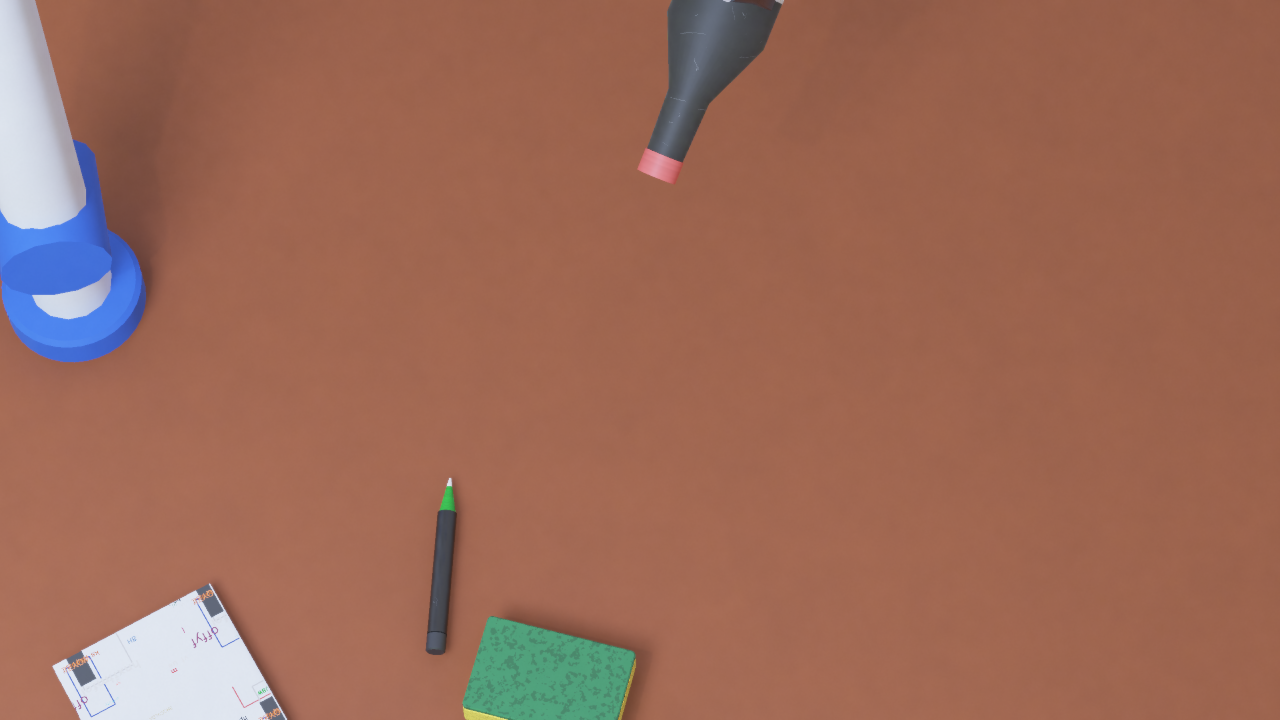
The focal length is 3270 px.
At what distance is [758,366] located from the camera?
2575 millimetres

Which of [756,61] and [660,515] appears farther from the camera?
[756,61]

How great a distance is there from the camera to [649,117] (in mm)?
2669

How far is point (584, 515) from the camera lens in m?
2.52

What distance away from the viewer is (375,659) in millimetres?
2470

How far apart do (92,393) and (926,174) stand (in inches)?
27.18

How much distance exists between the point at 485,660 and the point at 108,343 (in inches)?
15.85

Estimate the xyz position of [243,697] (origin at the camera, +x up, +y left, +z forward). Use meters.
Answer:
(-0.252, 0.296, 2.442)

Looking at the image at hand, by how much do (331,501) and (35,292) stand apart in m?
0.28

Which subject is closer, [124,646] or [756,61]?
[124,646]

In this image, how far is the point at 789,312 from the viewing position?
102.16 inches

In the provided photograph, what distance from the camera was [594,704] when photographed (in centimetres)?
242.2

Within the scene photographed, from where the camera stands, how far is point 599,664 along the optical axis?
95.87 inches

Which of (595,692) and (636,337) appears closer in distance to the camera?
(595,692)

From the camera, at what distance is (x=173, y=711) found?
2437 millimetres

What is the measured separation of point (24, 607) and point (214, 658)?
156mm

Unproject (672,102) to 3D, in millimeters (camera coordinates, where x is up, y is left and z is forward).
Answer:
(187, -24, 2376)
